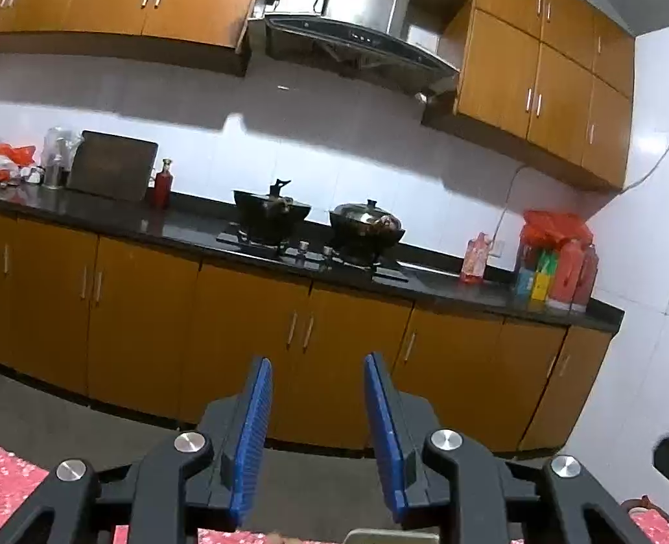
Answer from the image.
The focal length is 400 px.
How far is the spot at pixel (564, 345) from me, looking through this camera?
~5.3 ft
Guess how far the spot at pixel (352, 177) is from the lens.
~6.2 ft
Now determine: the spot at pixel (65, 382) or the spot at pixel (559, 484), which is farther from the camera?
The spot at pixel (65, 382)
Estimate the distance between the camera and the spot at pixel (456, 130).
~5.9 ft
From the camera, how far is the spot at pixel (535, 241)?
~6.5 ft
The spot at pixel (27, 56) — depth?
~4.8 ft
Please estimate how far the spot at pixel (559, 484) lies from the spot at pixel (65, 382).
~5.6 ft
